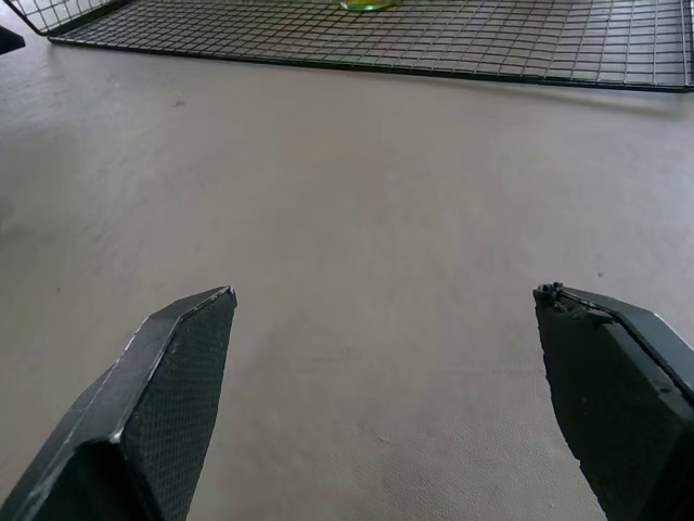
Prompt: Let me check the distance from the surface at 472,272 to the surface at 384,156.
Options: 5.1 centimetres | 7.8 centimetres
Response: 7.8 centimetres

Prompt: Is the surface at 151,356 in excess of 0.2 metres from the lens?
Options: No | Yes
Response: No

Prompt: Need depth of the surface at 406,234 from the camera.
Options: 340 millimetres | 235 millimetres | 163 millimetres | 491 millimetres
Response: 163 millimetres

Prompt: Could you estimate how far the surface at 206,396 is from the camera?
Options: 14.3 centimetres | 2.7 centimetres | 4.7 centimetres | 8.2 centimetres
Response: 8.2 centimetres

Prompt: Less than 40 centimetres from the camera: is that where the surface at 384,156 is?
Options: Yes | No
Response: Yes

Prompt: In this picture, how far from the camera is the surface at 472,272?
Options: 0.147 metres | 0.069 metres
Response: 0.147 metres

